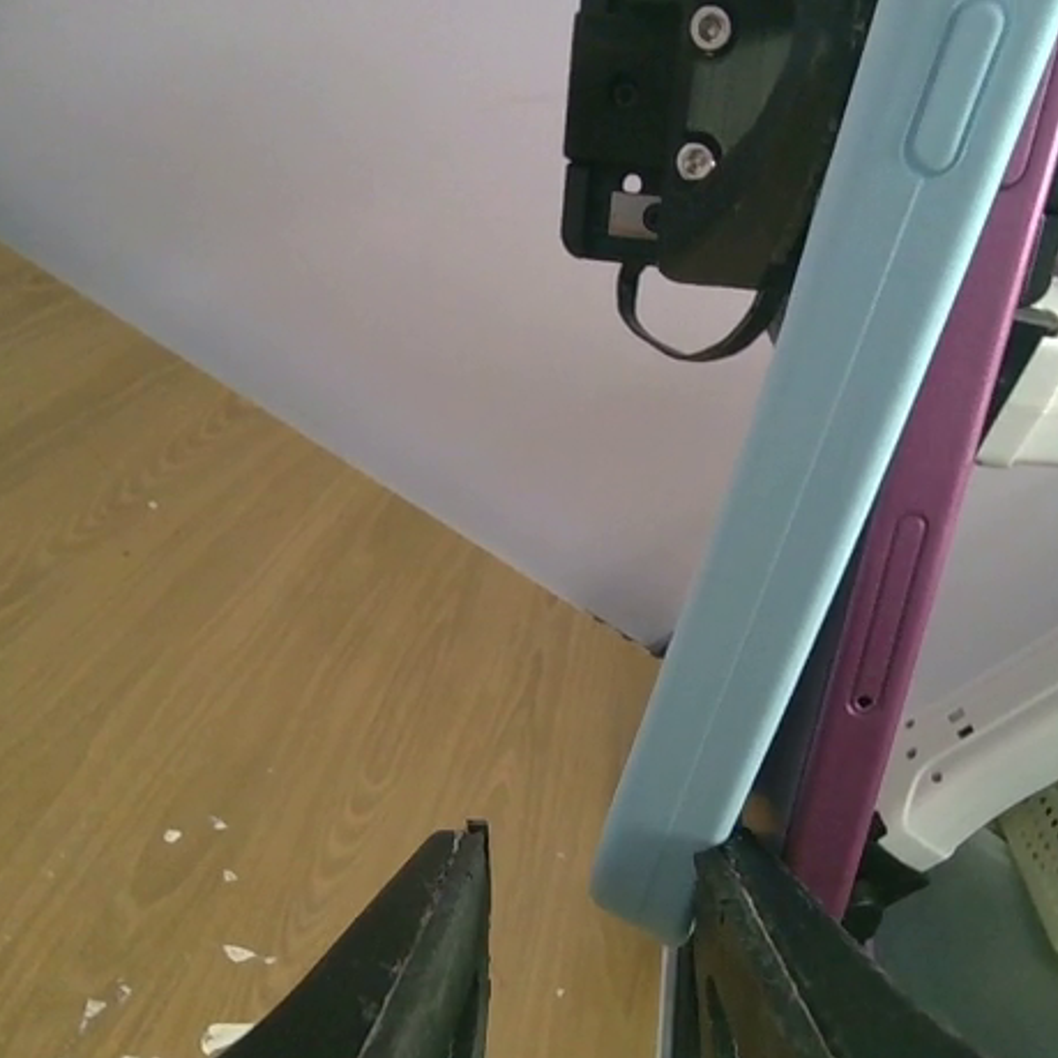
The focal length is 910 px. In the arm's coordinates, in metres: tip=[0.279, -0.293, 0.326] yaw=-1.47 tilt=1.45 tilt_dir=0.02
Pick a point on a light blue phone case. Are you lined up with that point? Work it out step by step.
Light blue phone case: pixel (950, 65)
Spot straight below the gripper: (589, 882)
Offset right in the picture ~ -0.019 m, after correcting for the viewing angle (in raw pixels, the point is right of the landing spot)
Offset up in the picture ~ 0.012 m
Picture right, in the arm's axes = (cos(yaw), sin(yaw)) = (cos(-1.47), sin(-1.47)) = (0.101, -0.995)
Picture up, in the arm's axes = (-sin(yaw), cos(yaw)) = (0.995, 0.101)
Move = offset right * picture right + offset up * picture up = -0.019 * (0.101, -0.995) + 0.012 * (0.995, 0.101) = (0.010, 0.020) m
Goal = tip + move = (0.279, -0.293) + (0.010, 0.020) = (0.289, -0.273) m
Distance to move = sqrt(0.010**2 + 0.020**2) = 0.022 m
Lined up (within 0.02 m)? 0.022 >= 0.02, so no
